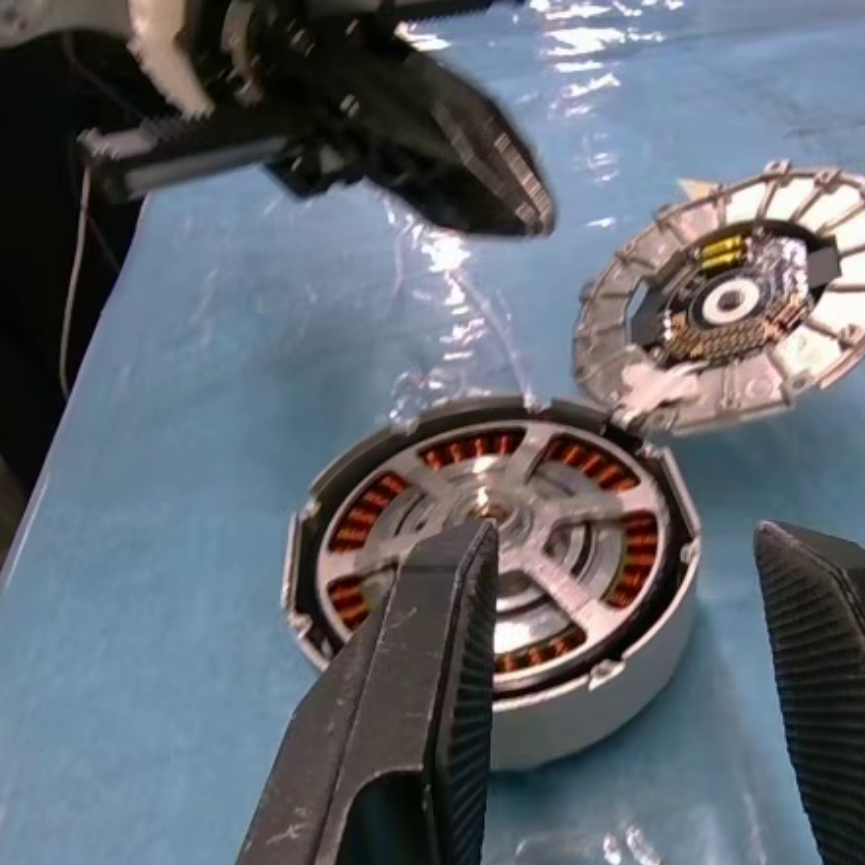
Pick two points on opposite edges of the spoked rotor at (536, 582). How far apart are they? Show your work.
True size ≈ 9.5 cm
Endpoints: (329, 465), (677, 662)
Size in the image = √((677 - 329)² + (662 - 465)²) = 400 px
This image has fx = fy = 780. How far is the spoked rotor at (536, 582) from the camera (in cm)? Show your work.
Distance from the camera = focal length · true size / size in the image = 780 · 9.5 / 400 = 18.5 cm
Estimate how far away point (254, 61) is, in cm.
18.4
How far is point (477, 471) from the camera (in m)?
0.191
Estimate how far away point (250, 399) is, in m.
0.274
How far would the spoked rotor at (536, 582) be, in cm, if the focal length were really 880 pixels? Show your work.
Distance from the camera = focal length · true size / size in the image = 880 · 9.5 / 400 = 20.9 cm
